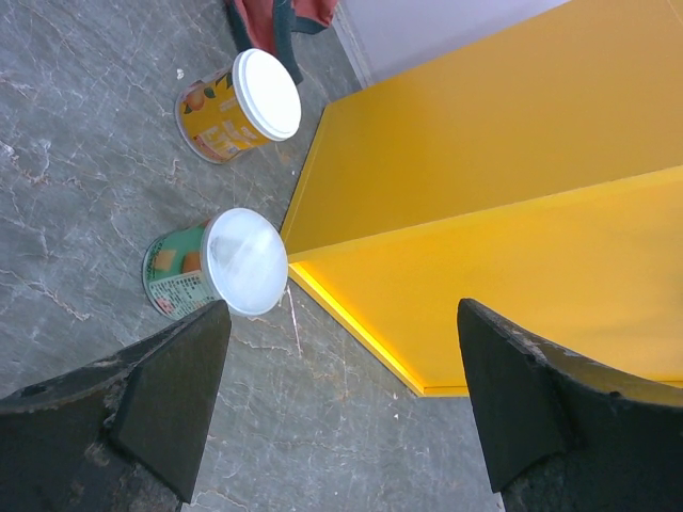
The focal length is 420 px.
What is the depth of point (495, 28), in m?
0.546
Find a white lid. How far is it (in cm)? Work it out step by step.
Position in the image: (267, 91)
Opposite edges: (246, 51), (288, 136)
Span in pixels = sqrt((288 - 246)**2 + (136 - 51)**2) = 95 px
Physical span ~ 6.5 cm
Distance = focal length * physical span / span in pixels = 420 * 6.5 / 95 = 28.7 cm
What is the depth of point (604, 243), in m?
0.295
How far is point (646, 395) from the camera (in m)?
0.066
